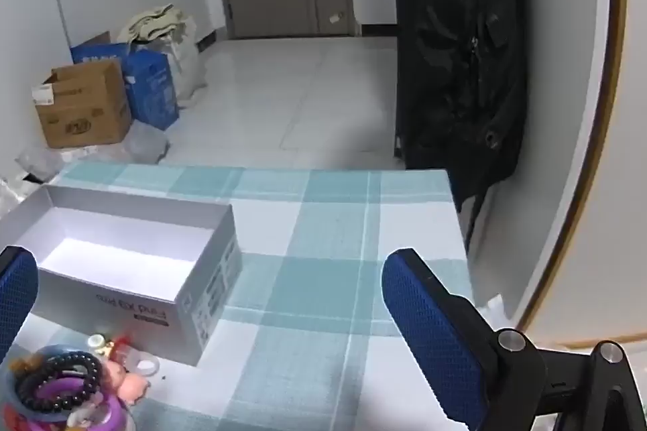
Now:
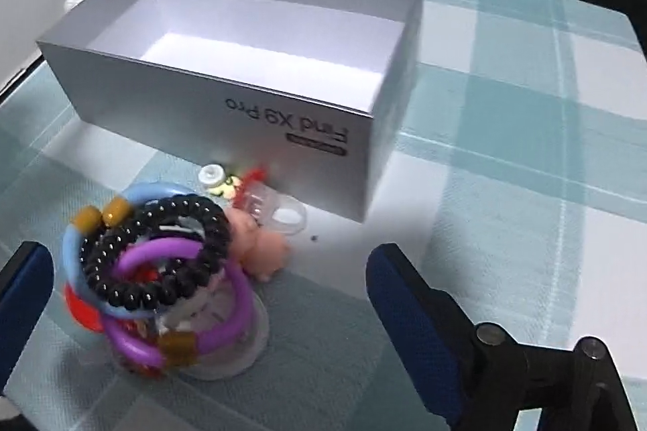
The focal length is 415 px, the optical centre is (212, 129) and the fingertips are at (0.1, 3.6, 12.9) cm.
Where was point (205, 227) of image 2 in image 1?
[88, 369]
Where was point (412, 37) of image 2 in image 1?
[222, 243]
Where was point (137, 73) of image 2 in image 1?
[44, 277]
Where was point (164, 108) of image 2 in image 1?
[61, 298]
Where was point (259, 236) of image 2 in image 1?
[125, 377]
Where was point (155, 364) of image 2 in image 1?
out of view
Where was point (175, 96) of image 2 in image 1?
[66, 292]
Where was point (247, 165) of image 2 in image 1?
[118, 334]
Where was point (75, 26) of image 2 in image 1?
out of view
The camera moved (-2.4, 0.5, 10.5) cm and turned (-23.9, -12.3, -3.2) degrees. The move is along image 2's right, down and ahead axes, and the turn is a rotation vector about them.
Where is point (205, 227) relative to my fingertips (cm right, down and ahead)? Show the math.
Same point in image 1: (88, 369)
Lens distortion: too large to triangulate
Depth: about 13.5 cm
Right of the camera = (x - centre x) * depth / focal length = (205 - 212) * 13.5 / 415 = -0.2 cm
Down from the camera = (y - centre y) * depth / focal length = (227 - 129) * 13.5 / 415 = 3.2 cm
Offset = (right, down, depth) - fingertips = (-0.2, 3.2, 13.5) - (0.1, 3.6, 12.9) = (-0.3, -0.4, 0.6) cm
Is that point where the fingertips would close? maybe
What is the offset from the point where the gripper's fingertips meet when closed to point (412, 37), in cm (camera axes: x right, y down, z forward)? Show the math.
Same point in image 1: (222, 243)
Lens distortion: too large to triangulate
Depth: about 15.9 cm
Right of the camera: about 8.5 cm
Down from the camera: about -3.9 cm
Offset = (right, down, depth) - fingertips = (8.5, -3.9, 15.9) - (0.1, 3.6, 12.9) = (8.4, -7.5, 3.0) cm
Is that point where the fingertips would close? no
